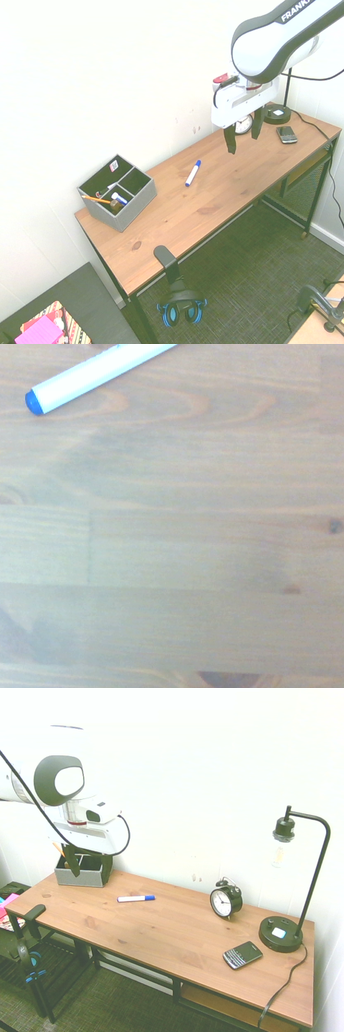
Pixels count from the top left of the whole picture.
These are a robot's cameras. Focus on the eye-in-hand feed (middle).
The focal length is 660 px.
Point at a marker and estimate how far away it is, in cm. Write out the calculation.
Position in the image: (112, 366)
Edges: (112, 347), (125, 372)
Span in the image = sqrt((125 - 112)^2 + (372 - 347)^2) = 28 px
Actual span ≈ 1.6 cm
Distance = focal length * actual span / span in the image = 660 * 1.6 / 28 = 37.7 cm
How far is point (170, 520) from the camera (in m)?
0.390
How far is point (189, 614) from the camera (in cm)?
38.8
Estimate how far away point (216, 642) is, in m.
0.387
